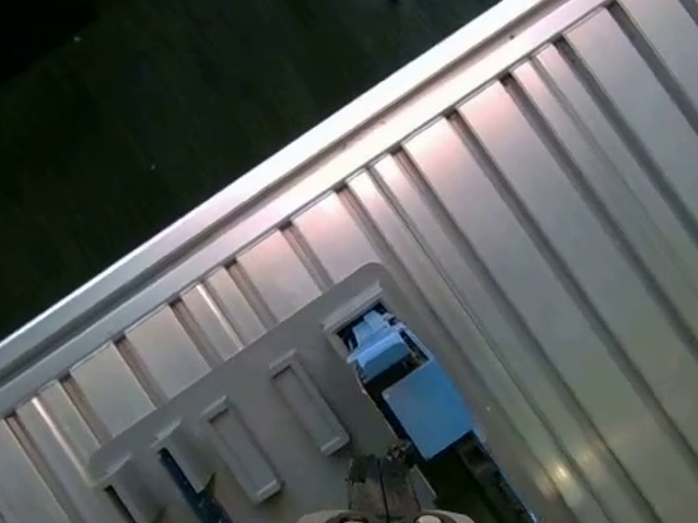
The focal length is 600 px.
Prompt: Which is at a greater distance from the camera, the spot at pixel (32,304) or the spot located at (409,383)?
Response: spot at pixel (32,304)

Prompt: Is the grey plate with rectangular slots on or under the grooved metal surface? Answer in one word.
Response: On

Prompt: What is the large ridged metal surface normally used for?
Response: Supporting or mounting things

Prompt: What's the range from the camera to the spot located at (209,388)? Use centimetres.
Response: 34.4

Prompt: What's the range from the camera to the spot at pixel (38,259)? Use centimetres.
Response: 116.6

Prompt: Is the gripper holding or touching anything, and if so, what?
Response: The gripper's tips are at the grey slotted plate, but it isn't clear whether they are touching or holding anything.

